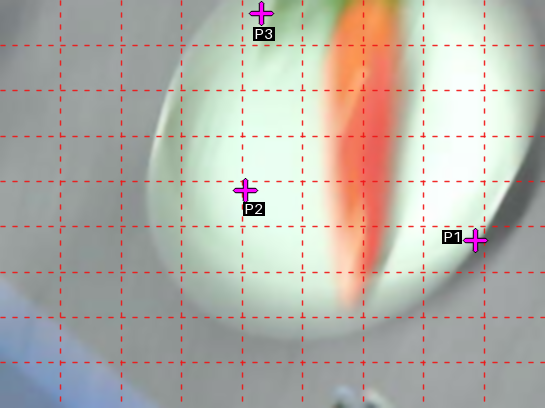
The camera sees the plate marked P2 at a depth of 43.2 centimetres.
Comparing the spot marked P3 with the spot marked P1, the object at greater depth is the spot marked P3.
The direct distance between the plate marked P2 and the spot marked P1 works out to 13.3 centimetres.
